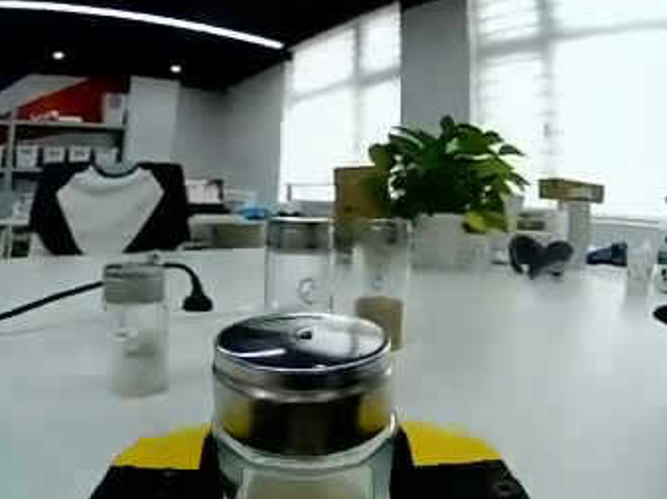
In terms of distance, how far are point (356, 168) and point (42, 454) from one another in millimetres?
1050

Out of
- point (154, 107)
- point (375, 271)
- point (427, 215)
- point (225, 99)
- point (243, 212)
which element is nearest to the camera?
point (375, 271)

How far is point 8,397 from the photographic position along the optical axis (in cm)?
20.7

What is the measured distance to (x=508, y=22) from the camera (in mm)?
2296

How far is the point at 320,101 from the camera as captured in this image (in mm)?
3829

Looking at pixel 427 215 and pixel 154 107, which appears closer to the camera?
pixel 427 215

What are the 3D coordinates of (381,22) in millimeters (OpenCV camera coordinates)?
(437, -1936, 3159)

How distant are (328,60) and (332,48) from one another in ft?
0.412

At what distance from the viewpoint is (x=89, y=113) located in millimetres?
4155

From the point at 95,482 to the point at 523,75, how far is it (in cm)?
278.4

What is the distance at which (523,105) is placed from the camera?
7.580 feet

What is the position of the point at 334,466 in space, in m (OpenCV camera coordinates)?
(0.001, 0.049, 0.085)

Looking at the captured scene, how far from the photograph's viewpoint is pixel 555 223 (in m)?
1.666

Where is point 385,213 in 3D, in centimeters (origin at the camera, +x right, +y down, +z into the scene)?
(12.8, -8.6, 100.2)

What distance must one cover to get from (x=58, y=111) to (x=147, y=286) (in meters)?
5.105

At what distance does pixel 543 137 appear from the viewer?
223.0 centimetres

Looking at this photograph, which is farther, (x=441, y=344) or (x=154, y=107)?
(x=154, y=107)

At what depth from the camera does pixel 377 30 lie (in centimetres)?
320.2

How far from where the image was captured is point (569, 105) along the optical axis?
2.077 meters

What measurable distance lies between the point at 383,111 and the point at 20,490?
3.381 m

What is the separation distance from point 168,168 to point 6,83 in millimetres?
4558

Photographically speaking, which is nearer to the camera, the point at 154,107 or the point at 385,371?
the point at 385,371

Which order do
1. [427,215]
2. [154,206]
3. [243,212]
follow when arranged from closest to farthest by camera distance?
[427,215]
[154,206]
[243,212]
